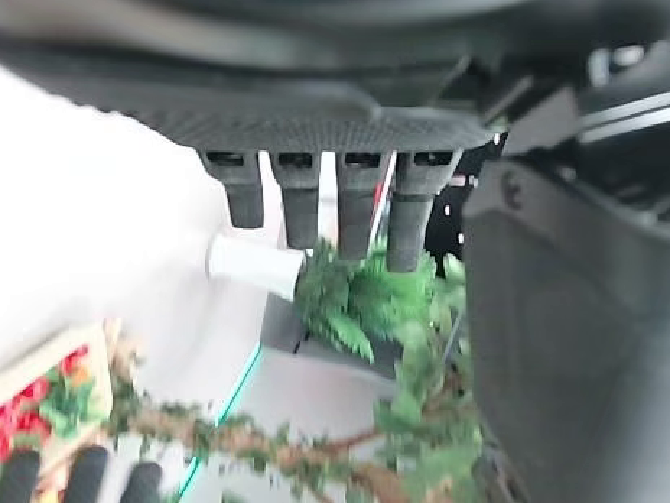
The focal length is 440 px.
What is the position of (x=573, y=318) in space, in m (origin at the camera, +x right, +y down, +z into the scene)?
(0.036, 0.010, 0.066)

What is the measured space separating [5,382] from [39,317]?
16.5 cm

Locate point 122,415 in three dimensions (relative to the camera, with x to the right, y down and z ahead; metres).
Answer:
(-0.646, 0.495, 1.278)

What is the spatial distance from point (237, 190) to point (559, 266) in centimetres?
10.9

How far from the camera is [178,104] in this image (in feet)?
0.20

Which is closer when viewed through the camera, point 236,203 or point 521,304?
point 521,304

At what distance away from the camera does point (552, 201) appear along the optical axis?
65mm

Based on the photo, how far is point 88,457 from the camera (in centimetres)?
28.7

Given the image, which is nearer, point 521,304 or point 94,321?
point 521,304

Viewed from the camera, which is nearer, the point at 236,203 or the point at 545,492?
the point at 545,492

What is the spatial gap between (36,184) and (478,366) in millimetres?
1049

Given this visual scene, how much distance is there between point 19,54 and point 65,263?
1.17 m

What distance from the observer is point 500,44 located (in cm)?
5.3

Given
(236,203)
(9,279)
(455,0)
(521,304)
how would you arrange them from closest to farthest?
(455,0) → (521,304) → (236,203) → (9,279)

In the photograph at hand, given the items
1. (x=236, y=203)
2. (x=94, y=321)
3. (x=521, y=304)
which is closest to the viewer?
(x=521, y=304)

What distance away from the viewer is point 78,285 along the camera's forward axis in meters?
1.11

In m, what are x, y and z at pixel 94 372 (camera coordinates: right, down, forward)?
(-0.628, 0.313, 1.106)

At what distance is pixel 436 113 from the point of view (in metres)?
0.07

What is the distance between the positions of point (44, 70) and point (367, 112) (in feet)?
0.14

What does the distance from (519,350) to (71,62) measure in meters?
0.08

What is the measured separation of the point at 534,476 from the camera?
8.2cm

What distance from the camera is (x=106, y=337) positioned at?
4.248ft

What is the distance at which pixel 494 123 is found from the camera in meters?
0.07
